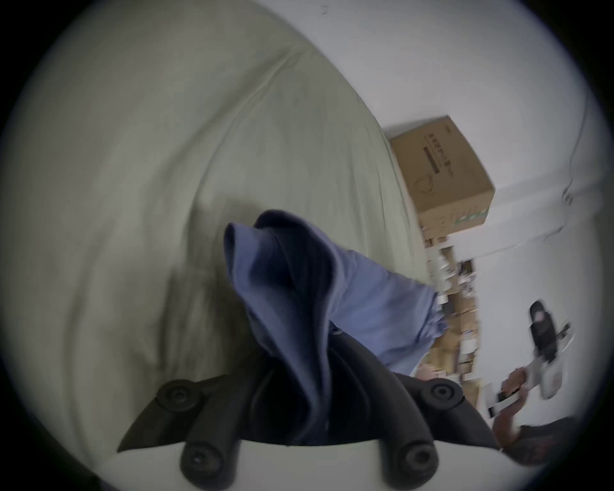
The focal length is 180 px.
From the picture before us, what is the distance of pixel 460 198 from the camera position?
0.699 m

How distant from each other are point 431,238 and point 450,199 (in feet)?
1.436

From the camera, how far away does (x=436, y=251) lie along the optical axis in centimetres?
82.5

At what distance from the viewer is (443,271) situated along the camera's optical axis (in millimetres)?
763

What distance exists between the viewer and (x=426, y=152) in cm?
86.7

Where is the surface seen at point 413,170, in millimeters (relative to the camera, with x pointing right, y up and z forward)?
(636, 455, 915)

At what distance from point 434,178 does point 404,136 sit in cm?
40.3

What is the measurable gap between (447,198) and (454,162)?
24.5 centimetres

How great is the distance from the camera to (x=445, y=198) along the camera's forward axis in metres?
0.758

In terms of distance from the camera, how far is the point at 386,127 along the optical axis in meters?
0.929

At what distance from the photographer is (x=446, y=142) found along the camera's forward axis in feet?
2.552

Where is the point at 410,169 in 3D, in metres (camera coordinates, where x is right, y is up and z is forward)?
(0.626, 0.465, 0.929)

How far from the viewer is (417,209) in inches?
33.78

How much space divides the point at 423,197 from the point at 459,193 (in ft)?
0.678

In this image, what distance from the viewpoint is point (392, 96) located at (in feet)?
2.320

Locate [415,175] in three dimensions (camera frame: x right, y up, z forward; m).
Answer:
(0.637, 0.416, 0.901)
